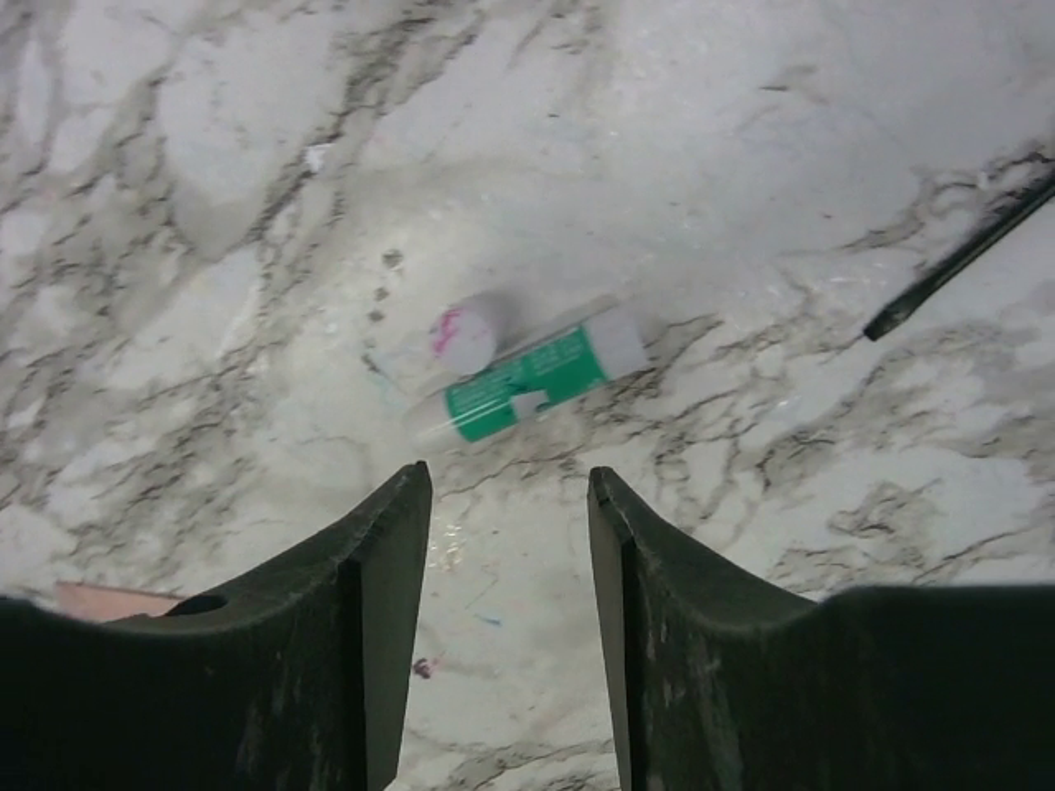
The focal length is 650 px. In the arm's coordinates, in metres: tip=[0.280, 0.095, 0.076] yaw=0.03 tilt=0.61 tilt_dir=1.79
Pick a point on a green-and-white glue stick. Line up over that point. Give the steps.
Green-and-white glue stick: pixel (536, 374)
Going straight down, the gripper lands at: (534, 423)
Gap right in the image ≈ 0.000 m
Gap up in the image ≈ 0.016 m
Image right, in the arm's axes = (cos(yaw), sin(yaw)) = (cos(0.03), sin(0.03)) = (1.000, 0.030)
Image up, in the arm's axes = (-sin(yaw), cos(yaw)) = (-0.030, 1.000)
Move = gap right * image right + gap up * image up = 0.000 * (1.000, 0.030) + 0.016 * (-0.030, 1.000) = (0.000, 0.016) m
Target = tip + move = (0.280, 0.095) + (0.000, 0.016) = (0.280, 0.111) m
Length of the move = sqrt(0.000^2 + 0.016^2) = 0.016 m
Already lined up (within 0.02 m)? 0.016 < 0.02, so yes
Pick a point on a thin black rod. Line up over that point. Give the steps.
Thin black rod: pixel (965, 256)
Going straight down, the gripper lands at: (534, 423)
Gap right in the image ≈ 0.121 m
Gap up in the image ≈ 0.047 m
Image right, in the arm's axes = (cos(yaw), sin(yaw)) = (cos(0.03), sin(0.03)) = (1.000, 0.030)
Image up, in the arm's axes = (-sin(yaw), cos(yaw)) = (-0.030, 1.000)
Move = gap right * image right + gap up * image up = 0.121 * (1.000, 0.030) + 0.047 * (-0.030, 1.000) = (0.120, 0.051) m
Target = tip + move = (0.280, 0.095) + (0.120, 0.051) = (0.400, 0.146) m
Length of the move = sqrt(0.120^2 + 0.051^2) = 0.130 m
Already lined up (within 0.02 m)? 0.130 >= 0.02, so no
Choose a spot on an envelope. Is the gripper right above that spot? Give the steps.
Envelope: pixel (109, 599)
Going straight down, the gripper lands at: (534, 423)
Gap right in the image ≈ -0.174 m
Gap up in the image ≈ -0.083 m
Image right, in the arm's axes = (cos(yaw), sin(yaw)) = (cos(0.03), sin(0.03)) = (1.000, 0.030)
Image up, in the arm's axes = (-sin(yaw), cos(yaw)) = (-0.030, 1.000)
Move = gap right * image right + gap up * image up = -0.174 * (1.000, 0.030) + (-0.083) * (-0.030, 1.000) = (-0.172, -0.088) m
Target = tip + move = (0.280, 0.095) + (-0.172, -0.088) = (0.108, 0.007) m
Length of the move = sqrt((-0.172)^2 + (-0.088)^2) = 0.193 m
Lined up (within 0.02 m)? 0.193 >= 0.02, so no
